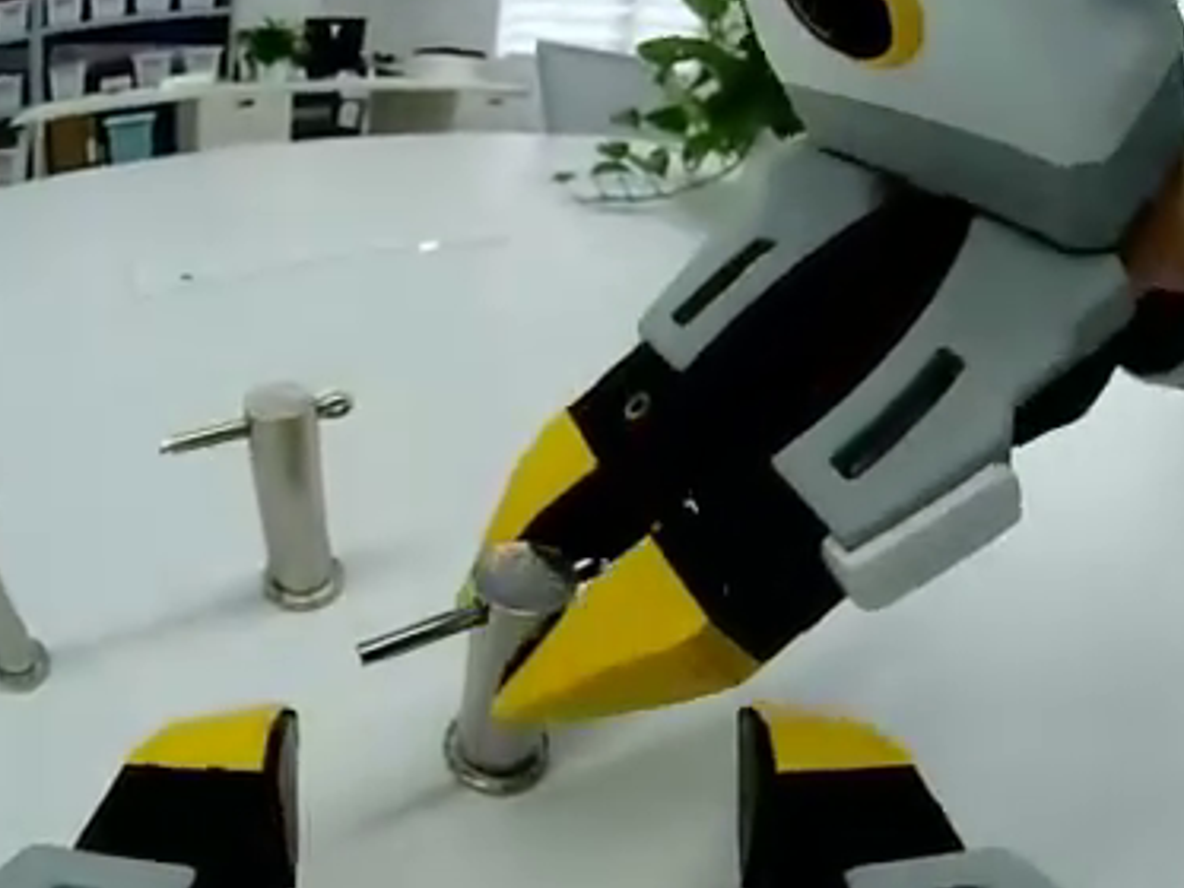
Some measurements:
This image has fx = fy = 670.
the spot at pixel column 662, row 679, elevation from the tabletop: 63mm
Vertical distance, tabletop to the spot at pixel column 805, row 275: 120mm
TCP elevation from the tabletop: 41mm
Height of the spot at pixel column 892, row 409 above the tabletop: 110mm
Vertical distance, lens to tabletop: 150mm
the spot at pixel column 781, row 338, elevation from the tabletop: 107mm
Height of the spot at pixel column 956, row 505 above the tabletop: 105mm
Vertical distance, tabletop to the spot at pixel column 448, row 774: 0mm
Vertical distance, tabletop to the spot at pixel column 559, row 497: 72mm
